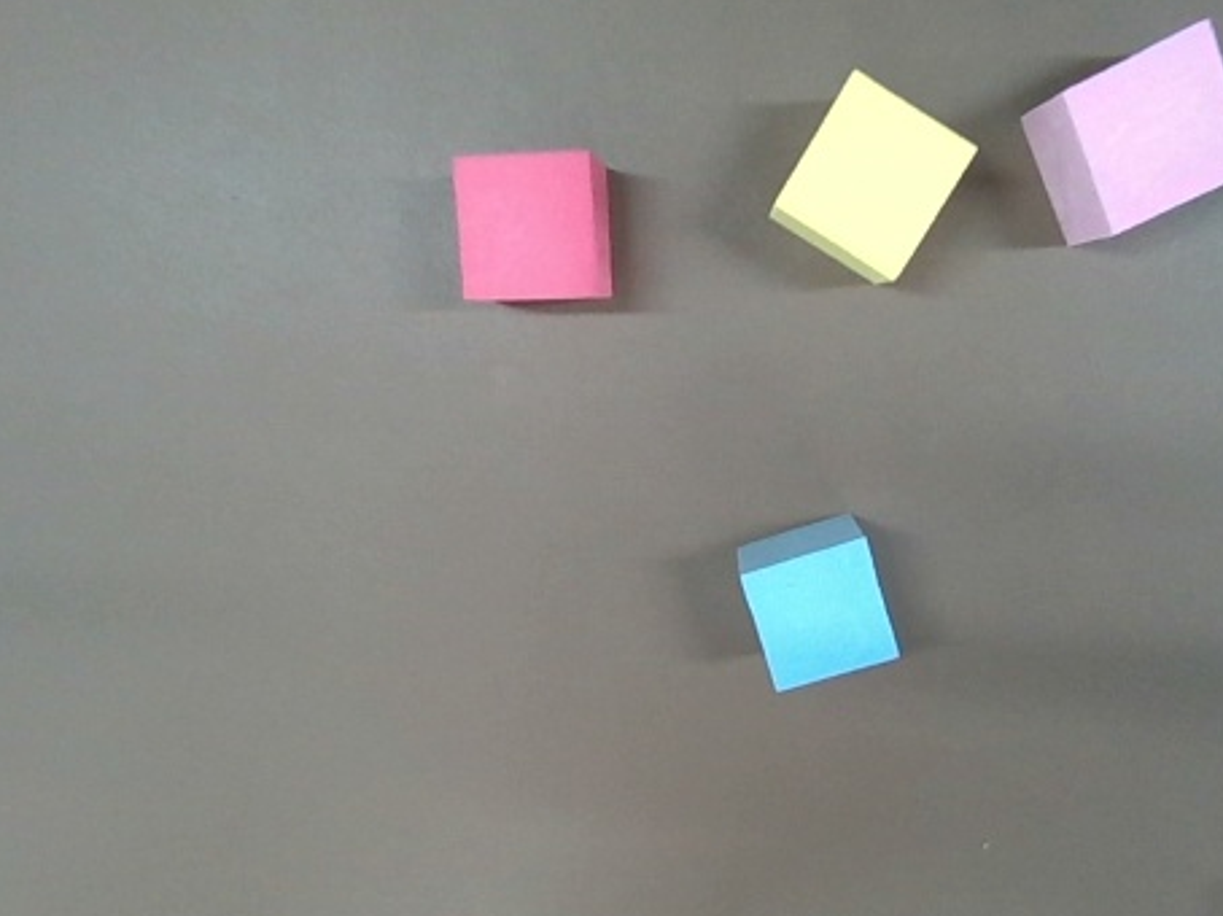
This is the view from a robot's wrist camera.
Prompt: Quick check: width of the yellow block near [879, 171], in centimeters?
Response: Approximately 6.0 centimeters

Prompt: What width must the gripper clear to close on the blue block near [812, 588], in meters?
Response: Approximately 0.057 meters

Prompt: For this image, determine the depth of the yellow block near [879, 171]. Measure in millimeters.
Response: Approximately 428 millimeters

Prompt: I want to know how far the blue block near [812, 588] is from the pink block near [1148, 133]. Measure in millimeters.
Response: Approximately 231 millimeters

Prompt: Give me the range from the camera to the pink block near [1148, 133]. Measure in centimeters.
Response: Approximately 42.0 centimeters

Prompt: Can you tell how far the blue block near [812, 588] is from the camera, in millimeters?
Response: Approximately 476 millimeters

